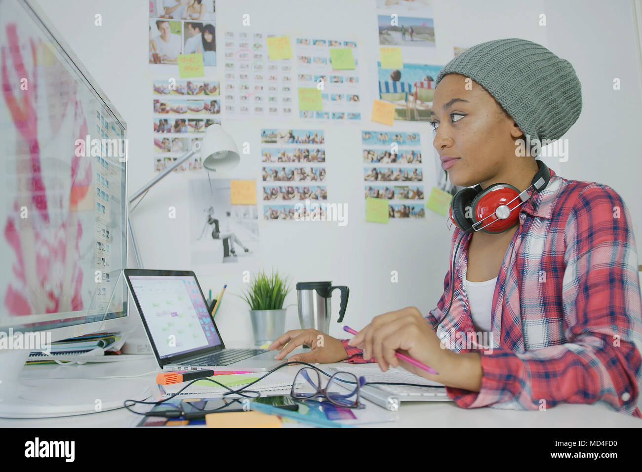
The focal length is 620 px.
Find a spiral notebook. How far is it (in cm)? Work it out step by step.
Position in the image: (231, 383)
Endpoints: (159, 390), (298, 382)
Size in the image = √((298 - 159)² + (390 - 382)²) = 139 px
Actual size ≈ 23.9 cm
Distance = focal length · actual size / size in the image = 620 · 23.9 / 139 = 106.6 cm
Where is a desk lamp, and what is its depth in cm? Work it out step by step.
Position in the image: (211, 160)
Endpoints: (128, 228), (228, 135)
Size in the image = √((228 - 128)² + (228 - 135)²) = 137 px
Actual size ≈ 37.9 cm
Distance = focal length · actual size / size in the image = 620 · 37.9 / 137 = 171.5 cm
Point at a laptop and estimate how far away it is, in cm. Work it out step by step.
Position in the image: (186, 326)
Endpoints: (125, 274), (266, 371)
Size in the image = √((266 - 125)² + (371 - 274)²) = 171 px
Actual size ≈ 39.4 cm
Distance = focal length · actual size / size in the image = 620 · 39.4 / 171 = 142.9 cm
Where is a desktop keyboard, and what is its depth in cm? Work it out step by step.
Position in the image: (395, 391)
Endpoints: (328, 369), (449, 397)
Size in the image = √((449 - 328)² + (397 - 369)²) = 124 px
Actual size ≈ 19.5 cm
Distance = focal length · actual size / size in the image = 620 · 19.5 / 124 = 97.5 cm
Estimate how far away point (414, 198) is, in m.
2.047
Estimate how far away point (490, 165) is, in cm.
138.7
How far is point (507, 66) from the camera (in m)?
1.324
